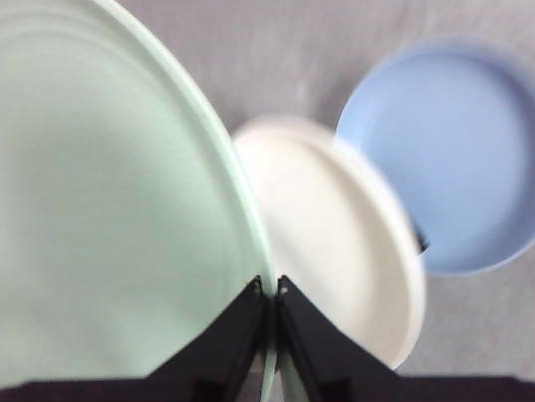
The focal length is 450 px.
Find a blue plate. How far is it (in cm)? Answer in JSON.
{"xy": [465, 132], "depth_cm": 38.5}
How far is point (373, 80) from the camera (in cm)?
40.0
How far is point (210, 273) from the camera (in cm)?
15.4
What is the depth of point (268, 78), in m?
0.528
